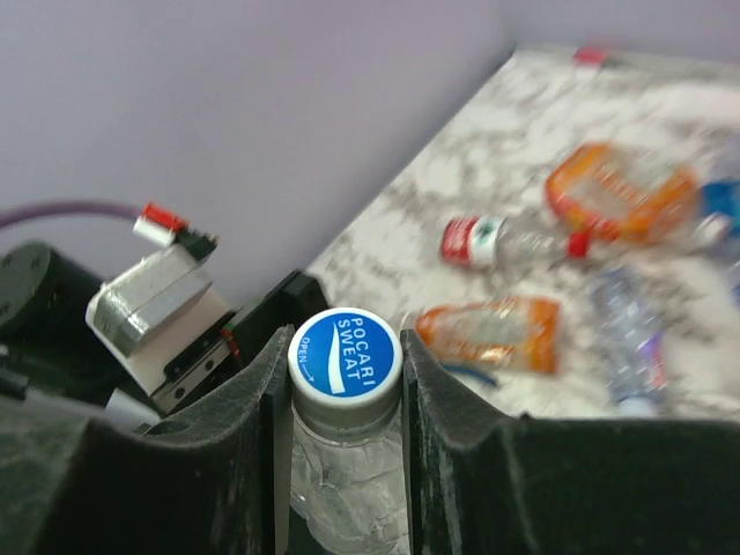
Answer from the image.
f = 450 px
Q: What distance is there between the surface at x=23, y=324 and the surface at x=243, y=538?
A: 0.209 m.
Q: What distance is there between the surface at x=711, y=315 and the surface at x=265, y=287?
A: 0.672 m.
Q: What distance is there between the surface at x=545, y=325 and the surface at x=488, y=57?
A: 0.619 m.
